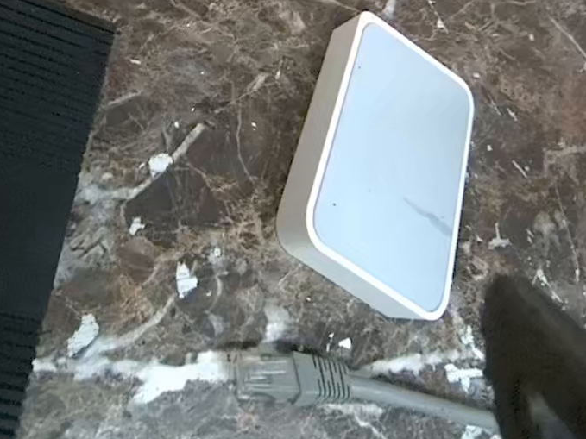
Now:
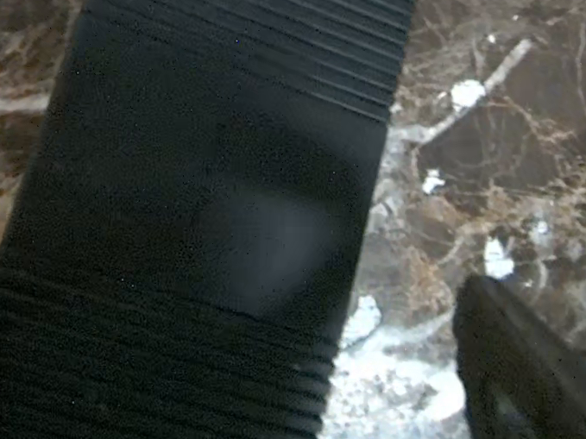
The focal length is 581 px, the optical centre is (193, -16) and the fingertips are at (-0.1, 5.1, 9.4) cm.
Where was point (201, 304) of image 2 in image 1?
out of view
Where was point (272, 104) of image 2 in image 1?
out of view
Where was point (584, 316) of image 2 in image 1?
[251, 314]
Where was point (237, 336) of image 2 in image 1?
out of view
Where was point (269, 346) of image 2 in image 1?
out of view
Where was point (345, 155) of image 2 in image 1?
[48, 196]
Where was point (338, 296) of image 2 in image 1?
[41, 290]
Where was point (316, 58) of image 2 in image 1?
[29, 134]
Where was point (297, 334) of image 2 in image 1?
[6, 316]
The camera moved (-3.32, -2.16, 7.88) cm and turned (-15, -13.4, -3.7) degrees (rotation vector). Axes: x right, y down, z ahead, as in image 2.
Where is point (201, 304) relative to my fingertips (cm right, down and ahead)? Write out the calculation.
In image 1: out of view, so can't triangulate
Depth by eye ≈ 10.6 cm
Right of the camera ≈ 0.1 cm
Down from the camera ≈ 5.5 cm
Offset = (right, down, depth) − fingertips = (0.1, 5.5, 10.6) − (-0.1, 5.1, 9.4) = (0.2, 0.4, 1.2) cm
Would the fingertips close on that exact spot? maybe
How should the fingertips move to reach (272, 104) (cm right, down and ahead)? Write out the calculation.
In image 1: out of view, so can't triangulate
Depth by eye ≈ 11.5 cm
Right of the camera ≈ 1.6 cm
Down from the camera ≈ 2.2 cm
Offset = (right, down, depth) − fingertips = (1.6, 2.2, 11.5) − (-0.1, 5.1, 9.4) = (1.7, -2.9, 2.1) cm
Would the fingertips close on that exact spot? no
